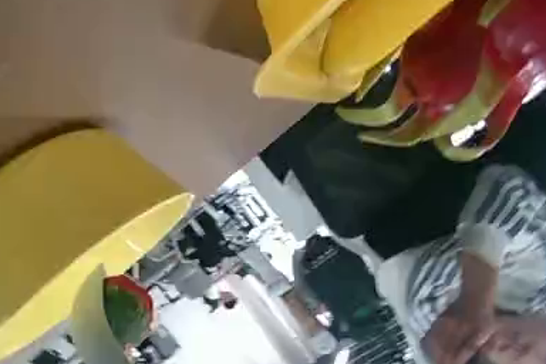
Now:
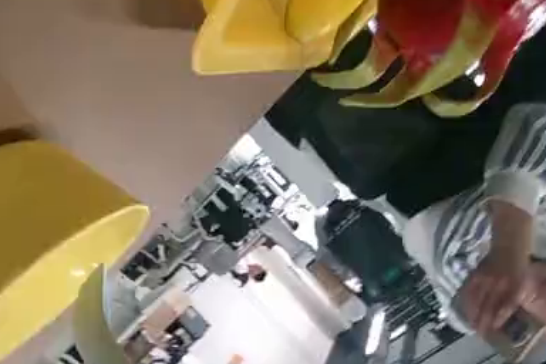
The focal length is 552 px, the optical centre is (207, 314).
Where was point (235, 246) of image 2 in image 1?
[209, 272]
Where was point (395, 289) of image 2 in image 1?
[364, 327]
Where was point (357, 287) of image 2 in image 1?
[328, 322]
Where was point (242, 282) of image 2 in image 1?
[212, 307]
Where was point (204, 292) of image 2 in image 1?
[174, 314]
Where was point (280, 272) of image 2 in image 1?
[250, 301]
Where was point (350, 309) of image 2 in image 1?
[319, 342]
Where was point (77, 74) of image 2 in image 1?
[146, 82]
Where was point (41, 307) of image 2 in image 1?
[72, 294]
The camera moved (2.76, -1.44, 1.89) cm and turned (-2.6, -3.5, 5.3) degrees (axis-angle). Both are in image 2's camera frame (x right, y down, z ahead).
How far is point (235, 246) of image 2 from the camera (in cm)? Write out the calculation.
In image 1: (209, 272)
Lens distortion: small
Without the rotation = (209, 272) rotated by (2.6, 3.5, -5.3) degrees = (238, 245)
Shift in x = 238 - 235 = 3 px, too small to triangulate
Estimated depth ≈ 585.1 cm
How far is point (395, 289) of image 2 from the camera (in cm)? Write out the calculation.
In image 1: (364, 327)
Lens distortion: small
Without the rotation = (364, 327) rotated by (2.6, 3.5, -5.3) degrees = (401, 286)
Shift in x = 401 - 395 = 6 px, too small to triangulate
Estimated depth ≈ 207.0 cm
